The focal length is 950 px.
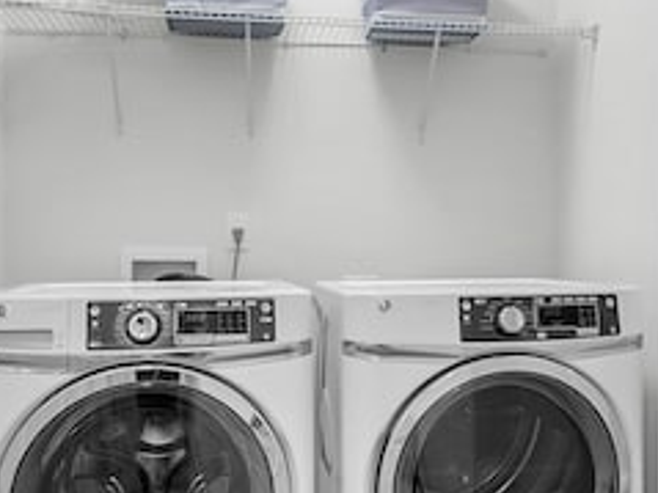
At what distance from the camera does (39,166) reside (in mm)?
2775

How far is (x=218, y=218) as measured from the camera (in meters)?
2.87

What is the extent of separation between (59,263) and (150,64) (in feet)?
2.08

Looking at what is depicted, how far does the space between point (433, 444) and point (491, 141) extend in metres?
1.30

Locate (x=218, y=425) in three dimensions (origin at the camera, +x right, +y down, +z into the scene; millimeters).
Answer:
(-216, 357, 1920)

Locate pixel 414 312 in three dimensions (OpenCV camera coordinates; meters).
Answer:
(0.18, 0.13, 1.93)

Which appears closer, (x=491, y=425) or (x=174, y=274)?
(x=491, y=425)

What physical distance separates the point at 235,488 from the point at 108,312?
439 millimetres

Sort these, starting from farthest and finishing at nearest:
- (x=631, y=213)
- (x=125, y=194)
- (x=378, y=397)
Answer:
1. (x=125, y=194)
2. (x=631, y=213)
3. (x=378, y=397)

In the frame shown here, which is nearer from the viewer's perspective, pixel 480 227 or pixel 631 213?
pixel 631 213

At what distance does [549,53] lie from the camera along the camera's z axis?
2.99 meters

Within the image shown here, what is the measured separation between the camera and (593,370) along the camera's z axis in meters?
1.97

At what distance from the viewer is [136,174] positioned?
2.83 m

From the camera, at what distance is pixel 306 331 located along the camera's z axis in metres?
1.96

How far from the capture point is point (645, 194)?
7.56 feet

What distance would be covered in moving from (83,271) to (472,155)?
4.01ft

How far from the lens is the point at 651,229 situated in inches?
89.4

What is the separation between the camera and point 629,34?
2.46 m

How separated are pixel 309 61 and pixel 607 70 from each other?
0.89 metres

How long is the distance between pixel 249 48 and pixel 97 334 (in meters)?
1.15

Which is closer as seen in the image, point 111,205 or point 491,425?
point 491,425

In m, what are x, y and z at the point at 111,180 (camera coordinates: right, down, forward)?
(-0.62, -0.19, 2.81)

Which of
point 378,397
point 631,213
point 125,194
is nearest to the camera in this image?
point 378,397
